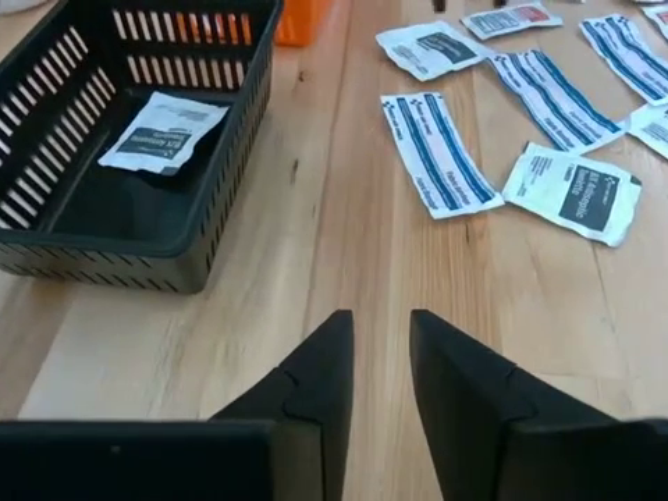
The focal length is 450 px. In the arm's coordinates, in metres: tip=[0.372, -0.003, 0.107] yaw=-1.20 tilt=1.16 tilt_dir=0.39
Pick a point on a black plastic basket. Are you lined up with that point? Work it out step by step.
Black plastic basket: pixel (60, 238)
Going straight down, the gripper lands at: (382, 447)
Error right in the picture ≈ -0.096 m
Error up in the picture ≈ 0.036 m
Picture right, in the arm's axes = (cos(yaw), sin(yaw)) = (cos(-1.20), sin(-1.20)) = (0.362, -0.932)
Picture up, in the arm's axes = (-sin(yaw), cos(yaw)) = (0.932, 0.362)
Move = error right · picture right + error up · picture up = -0.096 · (0.362, -0.932) + 0.036 · (0.932, 0.362) = (-0.001, 0.103) m
New position = tip + move = (0.372, -0.003) + (-0.001, 0.103) = (0.371, 0.100) m
Distance to move = √((-0.001)² + 0.103²) = 0.103 m
Lined up (within 0.02 m)? 0.103 ≥ 0.02, so no
